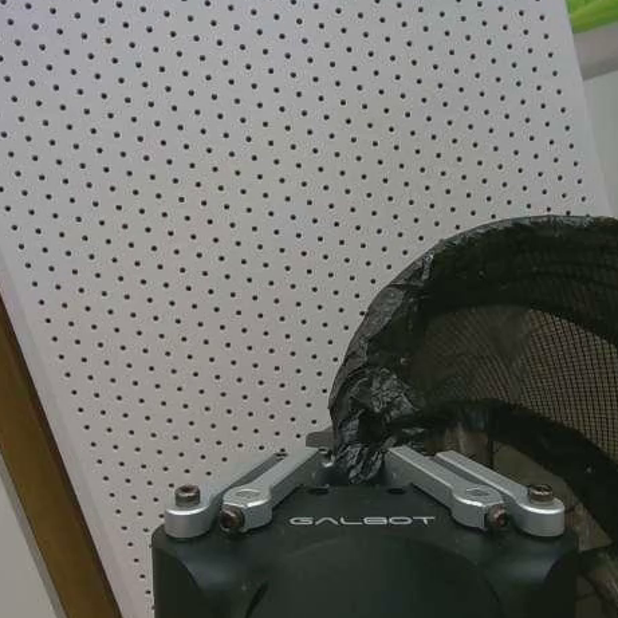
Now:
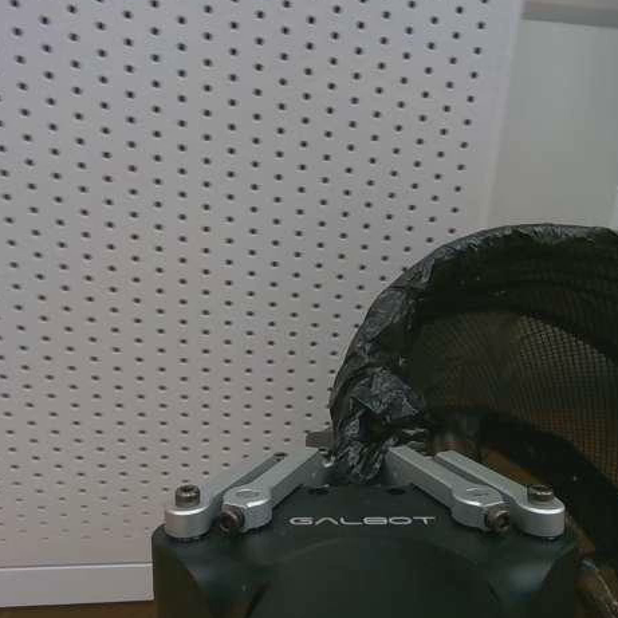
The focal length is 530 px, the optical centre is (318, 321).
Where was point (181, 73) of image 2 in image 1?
[366, 263]
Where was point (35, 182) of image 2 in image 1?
[284, 382]
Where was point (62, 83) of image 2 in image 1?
[287, 303]
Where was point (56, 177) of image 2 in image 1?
[297, 372]
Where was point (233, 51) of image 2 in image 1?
[397, 234]
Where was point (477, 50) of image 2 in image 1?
[574, 163]
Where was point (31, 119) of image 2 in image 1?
[271, 337]
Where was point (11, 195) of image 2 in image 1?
[269, 397]
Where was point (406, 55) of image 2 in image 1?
[523, 188]
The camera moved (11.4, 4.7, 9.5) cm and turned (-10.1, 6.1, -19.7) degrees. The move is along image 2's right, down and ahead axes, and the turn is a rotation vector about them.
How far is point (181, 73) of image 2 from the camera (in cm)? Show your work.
Match in image 1: (366, 263)
Lens distortion: small
Corrected for the turn = (366, 263) rotated by (10.1, -6.1, 19.7) degrees = (344, 179)
Parallax in x = 344 - 181 = 163 px
Pixels from centre = 344 - 318 = 26 px
Depth = (focal length * move right - pixels from centre * move ahead) / parallax = (530 * 11.4 - 26 * 9.5) / 163 = (6042 - 247) / 163 = 5795 / 163 = 35.6 cm
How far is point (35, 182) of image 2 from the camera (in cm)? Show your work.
Match in image 1: (284, 382)
Lens distortion: small
Corrected for the turn = (284, 382) rotated by (10.1, -6.1, 19.7) degrees = (225, 265)
Parallax in x = 225 - 35 = 190 px
Pixels from centre = 225 - 318 = -93 px
Depth = (focal length * move right - pixels from centre * move ahead) / parallax = (530 * 11.4 - (-93) * 9.5) / 190 = (6042 - (-883.5)) / 190 = 6925.5 / 190 = 36.5 cm
